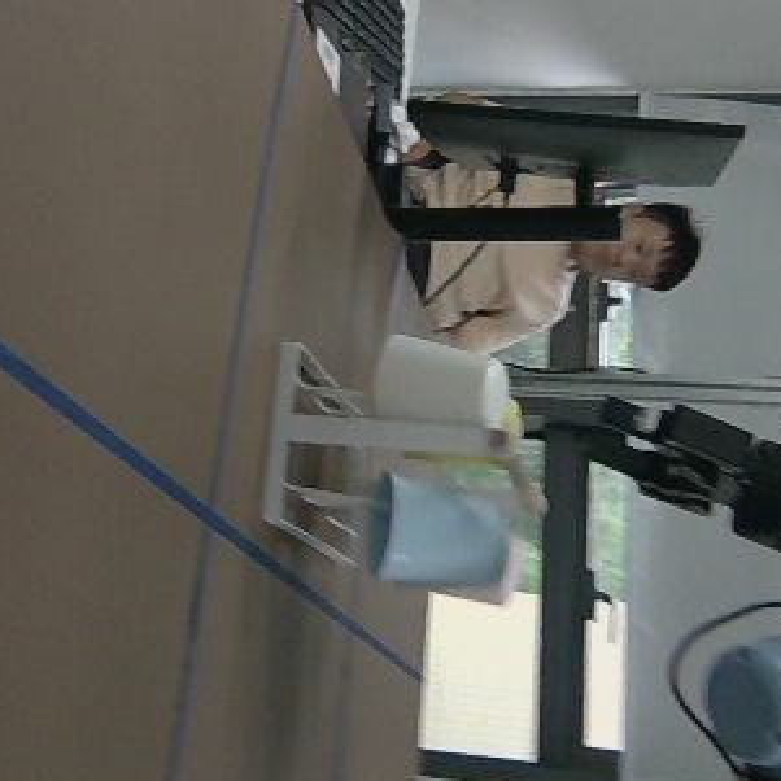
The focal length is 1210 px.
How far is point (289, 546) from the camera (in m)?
0.928
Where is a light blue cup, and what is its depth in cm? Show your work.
Pixel: (434, 535)
Edge pixels: (431, 588), (448, 488)
Size in the image = √((448 - 431)² + (588 - 488)²) = 101 px
Physical size ≈ 7.2 cm
Depth = focal length · physical size / size in the image = 1210 · 7.2 / 101 = 86.3 cm
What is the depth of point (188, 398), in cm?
72.3
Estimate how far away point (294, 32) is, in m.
0.913
